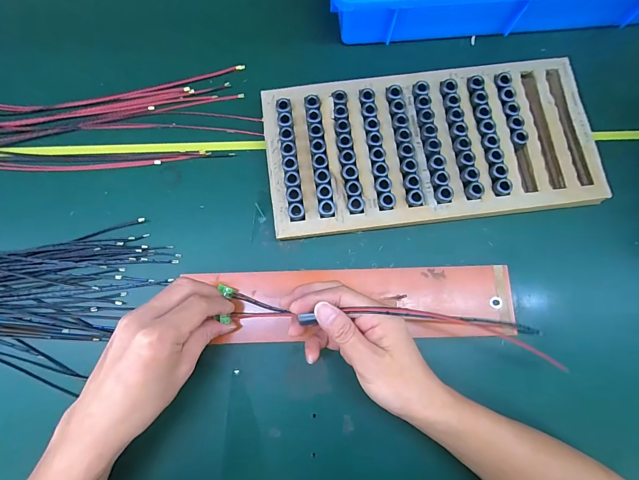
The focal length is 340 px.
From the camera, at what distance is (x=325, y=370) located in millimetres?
345

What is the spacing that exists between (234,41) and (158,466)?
479 mm

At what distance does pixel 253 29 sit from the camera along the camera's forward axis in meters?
0.42

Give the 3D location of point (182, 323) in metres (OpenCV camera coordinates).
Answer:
(-0.107, 0.065, 0.262)

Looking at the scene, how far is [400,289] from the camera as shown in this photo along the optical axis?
1.158ft

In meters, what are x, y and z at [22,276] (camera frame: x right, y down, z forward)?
(-0.309, 0.038, 0.349)

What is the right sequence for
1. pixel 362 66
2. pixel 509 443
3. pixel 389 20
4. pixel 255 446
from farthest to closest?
pixel 362 66
pixel 389 20
pixel 255 446
pixel 509 443

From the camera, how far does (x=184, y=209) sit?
1.236 feet

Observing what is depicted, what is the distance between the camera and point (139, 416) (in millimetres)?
254

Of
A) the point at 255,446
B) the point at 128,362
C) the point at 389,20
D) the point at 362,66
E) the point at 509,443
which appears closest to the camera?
the point at 128,362

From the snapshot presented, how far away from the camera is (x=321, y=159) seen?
35.7 centimetres

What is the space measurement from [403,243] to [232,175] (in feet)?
0.68

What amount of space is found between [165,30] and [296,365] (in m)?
0.43

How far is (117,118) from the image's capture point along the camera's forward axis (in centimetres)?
40.1

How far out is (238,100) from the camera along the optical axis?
1.336 feet

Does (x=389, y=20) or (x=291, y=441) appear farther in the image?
(x=389, y=20)

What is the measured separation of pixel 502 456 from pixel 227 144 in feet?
1.32

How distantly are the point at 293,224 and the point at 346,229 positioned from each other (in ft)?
0.18

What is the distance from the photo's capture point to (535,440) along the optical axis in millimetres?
279

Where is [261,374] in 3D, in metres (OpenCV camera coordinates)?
(-0.060, 0.138, 0.344)

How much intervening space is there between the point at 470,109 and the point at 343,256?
21.5cm

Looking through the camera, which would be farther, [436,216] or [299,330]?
[436,216]

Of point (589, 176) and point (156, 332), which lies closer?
point (156, 332)
